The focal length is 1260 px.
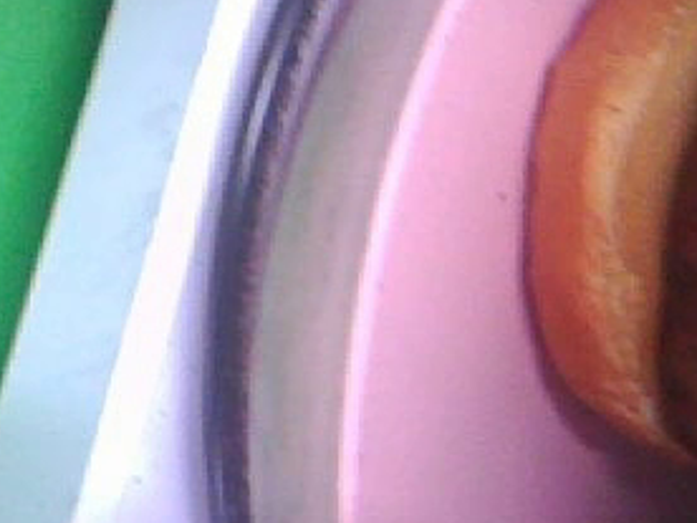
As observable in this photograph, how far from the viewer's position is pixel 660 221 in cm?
22.1

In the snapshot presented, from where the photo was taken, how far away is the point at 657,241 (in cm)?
22.1

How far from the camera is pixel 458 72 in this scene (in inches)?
8.52

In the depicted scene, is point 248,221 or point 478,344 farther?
point 478,344

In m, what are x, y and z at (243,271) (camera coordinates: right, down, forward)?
(-0.015, 0.001, 0.178)

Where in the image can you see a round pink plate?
(455, 488)

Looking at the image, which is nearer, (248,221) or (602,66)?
(248,221)

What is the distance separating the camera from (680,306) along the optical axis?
22.2 centimetres

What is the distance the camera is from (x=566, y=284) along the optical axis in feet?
0.739

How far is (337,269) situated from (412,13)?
0.114 feet

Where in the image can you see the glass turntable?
(279,360)

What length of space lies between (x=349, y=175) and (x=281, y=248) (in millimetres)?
16

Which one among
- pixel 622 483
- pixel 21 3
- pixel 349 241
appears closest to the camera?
pixel 349 241

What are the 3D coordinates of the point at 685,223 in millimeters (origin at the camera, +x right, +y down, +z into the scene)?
(56, -6, 221)

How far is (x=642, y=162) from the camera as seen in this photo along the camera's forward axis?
21.9cm

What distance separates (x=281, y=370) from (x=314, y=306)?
0.011 meters

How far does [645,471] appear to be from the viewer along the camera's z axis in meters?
0.271

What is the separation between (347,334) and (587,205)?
7.6cm

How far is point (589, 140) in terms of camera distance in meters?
0.219
